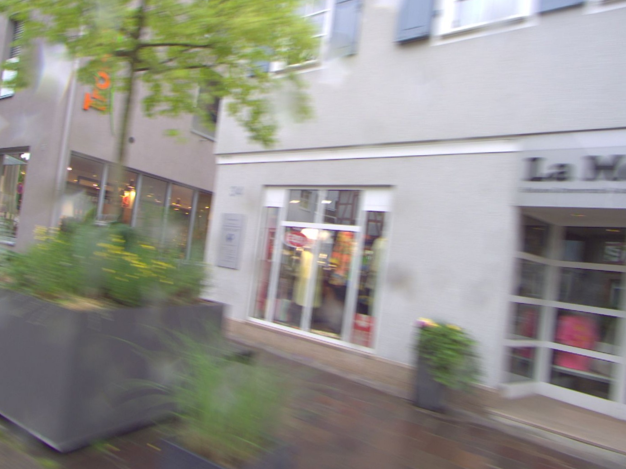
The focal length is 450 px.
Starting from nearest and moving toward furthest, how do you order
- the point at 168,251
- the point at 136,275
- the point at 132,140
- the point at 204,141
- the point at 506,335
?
1. the point at 136,275
2. the point at 168,251
3. the point at 506,335
4. the point at 132,140
5. the point at 204,141

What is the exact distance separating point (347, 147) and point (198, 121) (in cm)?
222

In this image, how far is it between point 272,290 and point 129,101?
3.97 metres

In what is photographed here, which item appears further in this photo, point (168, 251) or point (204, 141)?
point (204, 141)

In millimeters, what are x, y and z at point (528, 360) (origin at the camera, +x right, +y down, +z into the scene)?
(2891, 1653, 6271)

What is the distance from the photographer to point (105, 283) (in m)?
2.99

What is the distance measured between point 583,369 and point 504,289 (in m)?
1.90

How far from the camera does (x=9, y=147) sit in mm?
11163

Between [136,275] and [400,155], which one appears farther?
[400,155]

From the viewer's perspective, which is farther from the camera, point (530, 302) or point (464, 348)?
point (530, 302)

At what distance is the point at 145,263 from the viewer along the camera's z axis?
3170 millimetres

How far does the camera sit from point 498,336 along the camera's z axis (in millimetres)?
5038

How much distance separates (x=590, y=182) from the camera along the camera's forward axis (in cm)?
473

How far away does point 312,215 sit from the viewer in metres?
9.97

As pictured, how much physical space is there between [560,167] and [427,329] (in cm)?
209

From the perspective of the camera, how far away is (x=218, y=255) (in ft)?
25.1

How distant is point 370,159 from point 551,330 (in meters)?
3.17

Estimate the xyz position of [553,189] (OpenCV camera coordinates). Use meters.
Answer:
(2.48, -0.44, 4.89)

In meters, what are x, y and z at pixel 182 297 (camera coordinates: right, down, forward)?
(-1.09, 0.51, 3.63)

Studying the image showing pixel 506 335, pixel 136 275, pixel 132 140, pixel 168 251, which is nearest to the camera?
pixel 136 275

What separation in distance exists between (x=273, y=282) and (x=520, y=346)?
3.49m

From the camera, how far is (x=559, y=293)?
19.7 ft

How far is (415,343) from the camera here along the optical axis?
553cm
